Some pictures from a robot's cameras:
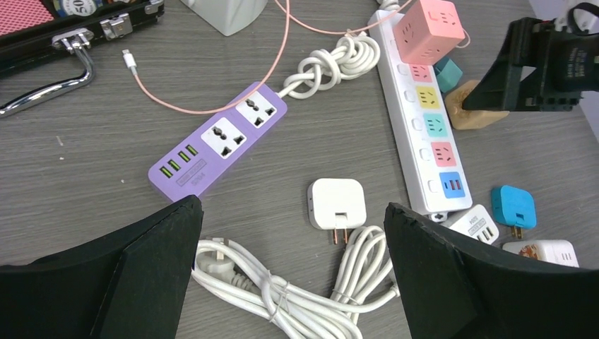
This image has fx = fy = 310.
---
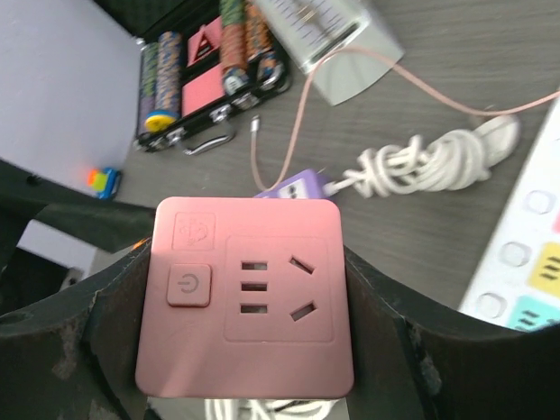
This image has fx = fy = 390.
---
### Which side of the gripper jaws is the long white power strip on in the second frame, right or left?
Right.

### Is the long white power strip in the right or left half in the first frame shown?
Right.

